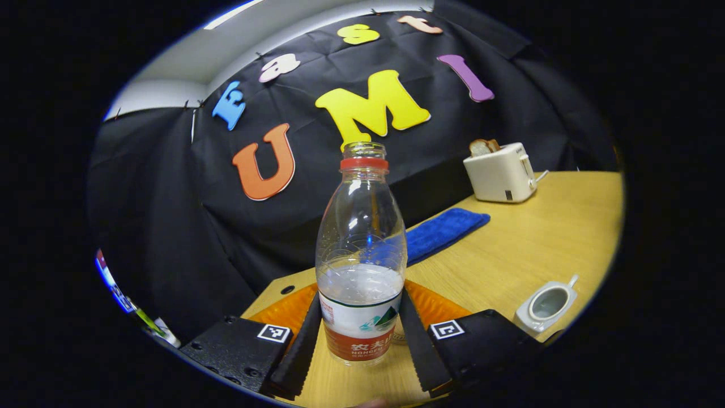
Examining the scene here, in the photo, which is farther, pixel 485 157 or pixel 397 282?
pixel 485 157

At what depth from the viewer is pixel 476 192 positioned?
1.664 feet

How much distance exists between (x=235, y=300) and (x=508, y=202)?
104.1cm

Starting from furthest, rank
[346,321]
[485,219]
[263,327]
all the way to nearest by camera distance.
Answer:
1. [485,219]
2. [346,321]
3. [263,327]

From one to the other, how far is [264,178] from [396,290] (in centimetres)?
62.3

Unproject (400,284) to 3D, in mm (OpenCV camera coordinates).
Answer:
(24, 56, 102)

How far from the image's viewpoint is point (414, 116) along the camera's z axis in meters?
0.51

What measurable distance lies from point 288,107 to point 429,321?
0.78 metres

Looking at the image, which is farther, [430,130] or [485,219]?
[430,130]

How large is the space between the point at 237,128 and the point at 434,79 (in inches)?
33.33

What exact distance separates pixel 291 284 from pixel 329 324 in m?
0.48

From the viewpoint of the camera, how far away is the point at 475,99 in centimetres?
45.2

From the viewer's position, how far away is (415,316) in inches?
3.22

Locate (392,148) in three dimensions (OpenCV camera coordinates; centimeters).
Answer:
(10.0, -20.8, 53.8)

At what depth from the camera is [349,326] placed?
0.09 meters

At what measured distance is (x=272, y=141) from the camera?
567mm

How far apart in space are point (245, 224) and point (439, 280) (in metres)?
0.66

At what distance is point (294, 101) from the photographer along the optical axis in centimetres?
55.3

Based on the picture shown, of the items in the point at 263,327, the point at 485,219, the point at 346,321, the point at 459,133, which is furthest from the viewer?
the point at 459,133

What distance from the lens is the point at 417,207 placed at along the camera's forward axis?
0.56 metres

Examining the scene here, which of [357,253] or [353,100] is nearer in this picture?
[357,253]

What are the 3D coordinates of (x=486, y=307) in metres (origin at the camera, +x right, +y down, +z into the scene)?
(0.166, 0.152, 0.159)

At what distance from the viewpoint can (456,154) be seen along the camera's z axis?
52.4 cm
